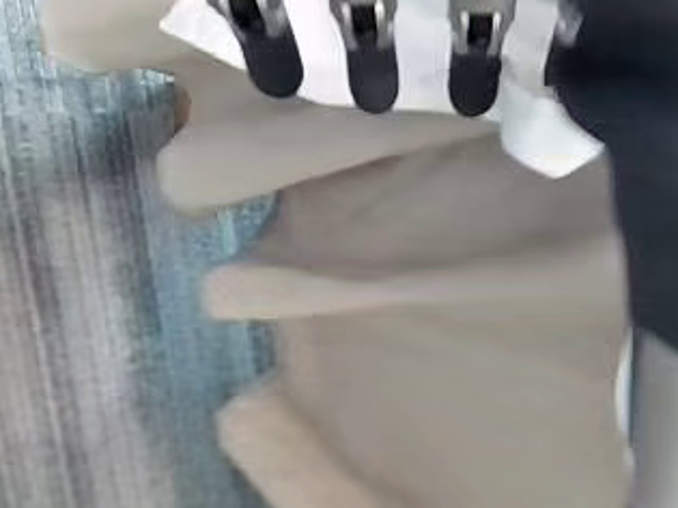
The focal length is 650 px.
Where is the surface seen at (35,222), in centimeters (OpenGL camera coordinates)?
(-23.4, 2.8, -57.3)

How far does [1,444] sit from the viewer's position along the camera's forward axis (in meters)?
0.59

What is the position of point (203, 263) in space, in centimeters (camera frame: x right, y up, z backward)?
(-11.7, -0.6, -62.1)

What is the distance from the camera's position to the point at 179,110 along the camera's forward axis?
0.59 meters

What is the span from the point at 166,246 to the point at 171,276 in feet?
0.09

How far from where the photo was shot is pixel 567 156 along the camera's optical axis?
14.5cm

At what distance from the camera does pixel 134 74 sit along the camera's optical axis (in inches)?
22.69

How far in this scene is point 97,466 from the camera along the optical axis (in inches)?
24.35

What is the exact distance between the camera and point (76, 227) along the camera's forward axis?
58.3 cm

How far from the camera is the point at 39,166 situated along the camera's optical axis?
0.57 metres

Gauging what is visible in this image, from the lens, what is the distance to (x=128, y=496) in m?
0.63

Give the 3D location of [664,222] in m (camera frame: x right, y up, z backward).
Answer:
(0.030, 0.003, -0.056)

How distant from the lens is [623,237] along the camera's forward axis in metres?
0.06
